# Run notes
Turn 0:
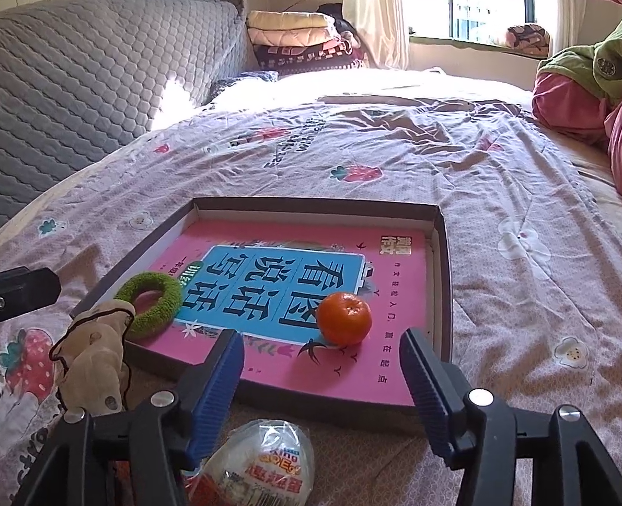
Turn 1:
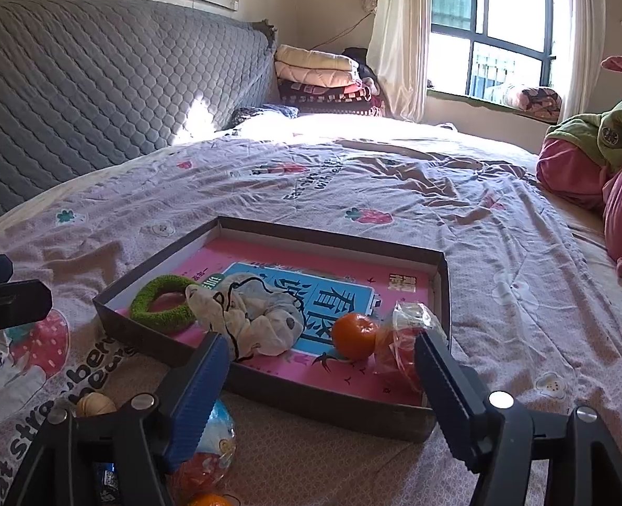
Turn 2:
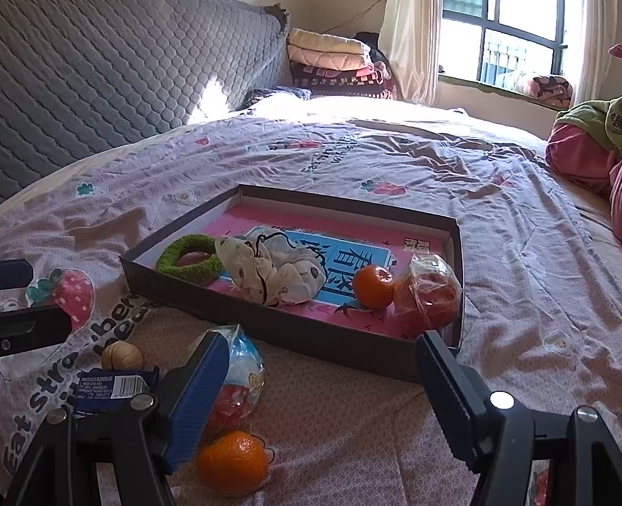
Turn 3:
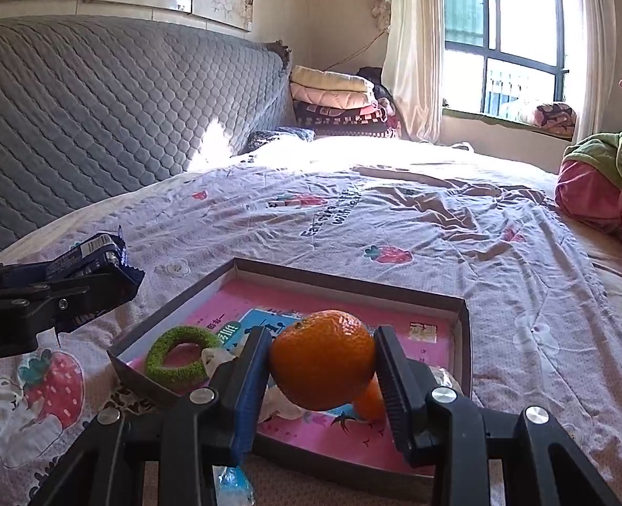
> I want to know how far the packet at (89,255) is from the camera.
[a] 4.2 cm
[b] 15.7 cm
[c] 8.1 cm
[b]
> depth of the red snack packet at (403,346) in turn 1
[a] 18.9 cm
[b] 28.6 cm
[a]
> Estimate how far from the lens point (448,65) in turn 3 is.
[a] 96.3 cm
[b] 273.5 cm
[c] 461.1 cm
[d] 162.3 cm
[b]
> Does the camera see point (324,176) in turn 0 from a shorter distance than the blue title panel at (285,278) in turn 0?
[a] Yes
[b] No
[b]
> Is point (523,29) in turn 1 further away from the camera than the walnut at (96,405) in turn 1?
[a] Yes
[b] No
[a]
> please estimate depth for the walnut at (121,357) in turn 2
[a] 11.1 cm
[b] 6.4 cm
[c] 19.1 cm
[c]
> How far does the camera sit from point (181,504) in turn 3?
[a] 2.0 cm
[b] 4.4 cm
[b]
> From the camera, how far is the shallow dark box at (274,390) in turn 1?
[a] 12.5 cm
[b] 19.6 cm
[b]
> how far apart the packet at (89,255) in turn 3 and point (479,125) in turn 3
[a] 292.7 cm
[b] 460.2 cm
[a]
